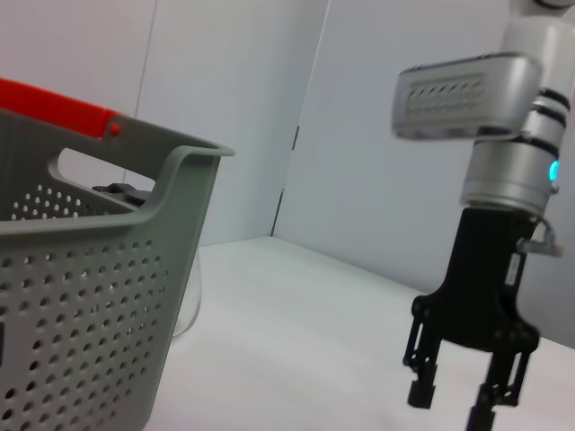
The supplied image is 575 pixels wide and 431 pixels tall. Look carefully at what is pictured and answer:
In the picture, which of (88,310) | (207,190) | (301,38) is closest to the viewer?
(88,310)

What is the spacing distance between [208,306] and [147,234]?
33.2 cm

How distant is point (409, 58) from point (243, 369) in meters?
0.609

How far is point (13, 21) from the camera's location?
0.477 m

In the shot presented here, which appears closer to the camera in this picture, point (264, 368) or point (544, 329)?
point (264, 368)

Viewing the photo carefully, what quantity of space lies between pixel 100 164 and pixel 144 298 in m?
0.369

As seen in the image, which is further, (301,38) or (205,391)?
(301,38)

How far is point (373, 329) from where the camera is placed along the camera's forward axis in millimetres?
661

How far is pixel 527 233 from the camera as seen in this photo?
1.129 feet

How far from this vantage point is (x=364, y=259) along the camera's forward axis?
0.939 metres

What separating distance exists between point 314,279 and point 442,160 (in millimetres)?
284

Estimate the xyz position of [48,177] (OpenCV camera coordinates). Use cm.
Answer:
(-18.2, -3.3, 43.1)

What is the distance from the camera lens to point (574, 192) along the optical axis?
82.0 centimetres

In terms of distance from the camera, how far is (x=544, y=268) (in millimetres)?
841

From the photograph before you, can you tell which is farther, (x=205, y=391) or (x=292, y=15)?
(x=292, y=15)

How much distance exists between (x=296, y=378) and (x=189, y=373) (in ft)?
0.324

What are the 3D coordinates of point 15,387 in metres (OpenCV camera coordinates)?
(-0.116, 0.073, 0.240)

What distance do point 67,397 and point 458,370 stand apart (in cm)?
45.2

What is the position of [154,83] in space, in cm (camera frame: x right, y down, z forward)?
(-14.8, -15.9, 64.0)

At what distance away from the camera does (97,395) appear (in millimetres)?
292

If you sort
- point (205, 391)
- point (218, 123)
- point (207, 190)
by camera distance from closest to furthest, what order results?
point (207, 190), point (205, 391), point (218, 123)

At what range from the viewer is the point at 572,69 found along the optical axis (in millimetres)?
356

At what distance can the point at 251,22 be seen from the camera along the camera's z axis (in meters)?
0.764
